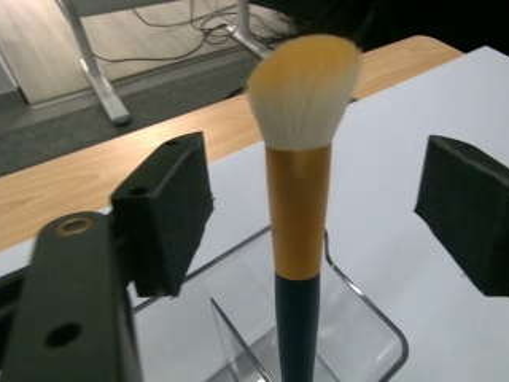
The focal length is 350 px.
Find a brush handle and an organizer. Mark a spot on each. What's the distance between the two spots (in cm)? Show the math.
Brush handle: pixel (296, 292), depth: about 12.2 cm
Organizer: pixel (205, 330), depth: about 18.3 cm
Difference in the image plane: about 6.2 cm
Depth difference = 18.3 - 12.2 = 6.1 cm
Distance = sqrt(difference in the image plane^2 + depth difference^2) = sqrt(6.2^2 + 6.1^2) = 8.7 cm
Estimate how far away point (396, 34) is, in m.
1.349
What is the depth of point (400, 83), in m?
0.398
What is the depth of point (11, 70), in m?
1.499
